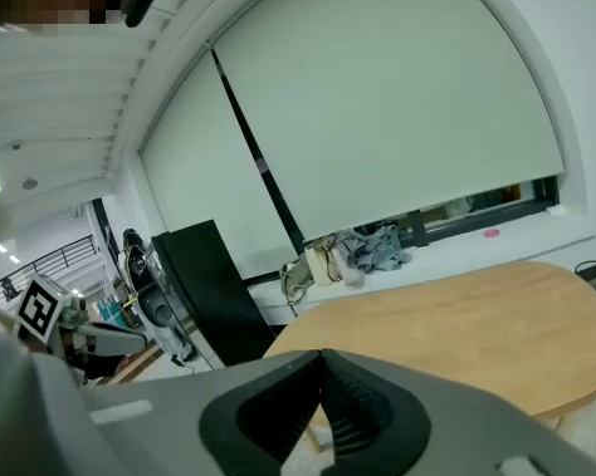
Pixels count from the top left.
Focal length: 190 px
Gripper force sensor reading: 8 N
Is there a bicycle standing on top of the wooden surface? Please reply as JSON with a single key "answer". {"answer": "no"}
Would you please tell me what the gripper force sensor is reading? The gripper force sensor is reading 8 N.
how far away is point [402, 343] from the camera in this shot
Use centimetres. The depth is 36.7 cm.
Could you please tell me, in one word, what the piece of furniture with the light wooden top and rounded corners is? Table
Estimate the camera's range to the table at [470, 314]. Use centimetres. Estimated at 32.4 cm.
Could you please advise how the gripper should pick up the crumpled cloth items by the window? Pinch a loose fold of the fabric gently and lift it slowly so that it doesn't snag or drag other items along.
Is point [429, 315] farther from the camera than point [462, 104]? no
